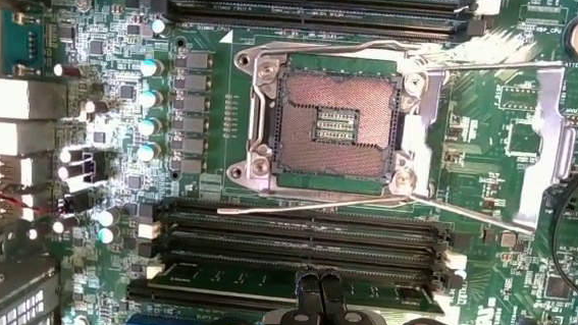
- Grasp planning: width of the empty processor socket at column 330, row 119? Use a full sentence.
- The empty processor socket at column 330, row 119 measures 2.2 inches across.
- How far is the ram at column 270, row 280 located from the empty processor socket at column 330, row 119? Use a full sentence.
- As the crow flies, the ram at column 270, row 280 to the empty processor socket at column 330, row 119 is 3.3 inches.
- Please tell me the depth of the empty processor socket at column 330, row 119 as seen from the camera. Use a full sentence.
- From the lens, the empty processor socket at column 330, row 119 is about 7.7 inches away.
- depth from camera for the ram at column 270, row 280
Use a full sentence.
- The ram at column 270, row 280 is at a depth of 7.7 inches.
